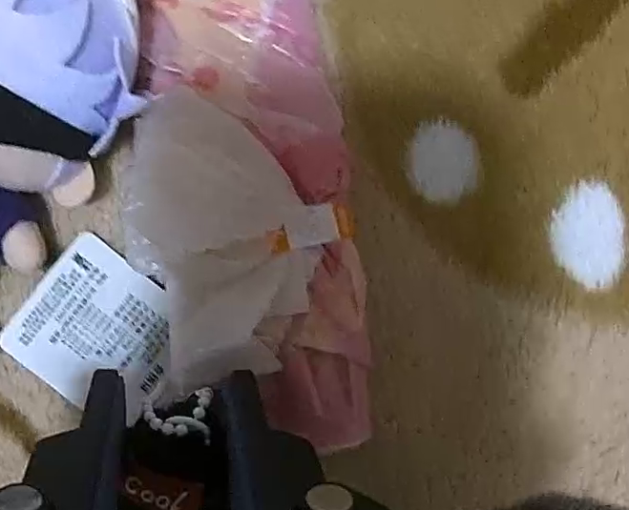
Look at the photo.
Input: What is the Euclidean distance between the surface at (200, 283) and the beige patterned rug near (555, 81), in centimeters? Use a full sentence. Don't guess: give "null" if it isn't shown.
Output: Taking depth into account, the surface at (200, 283) and the beige patterned rug near (555, 81) are 11.4 centimetres apart.
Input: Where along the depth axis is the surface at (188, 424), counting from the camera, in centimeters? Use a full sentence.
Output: The z-distance from the camera to the surface at (188, 424) is 10.8 centimetres.
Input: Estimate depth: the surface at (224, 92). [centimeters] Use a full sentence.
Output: The scene depth at the surface at (224, 92) is 13.5 centimetres.
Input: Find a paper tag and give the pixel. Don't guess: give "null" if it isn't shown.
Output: (88, 316)
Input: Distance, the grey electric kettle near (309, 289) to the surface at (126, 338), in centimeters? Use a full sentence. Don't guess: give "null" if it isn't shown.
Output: null
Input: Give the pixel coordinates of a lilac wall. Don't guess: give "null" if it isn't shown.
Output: null
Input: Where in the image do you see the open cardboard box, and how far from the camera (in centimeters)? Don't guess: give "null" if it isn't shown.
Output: null
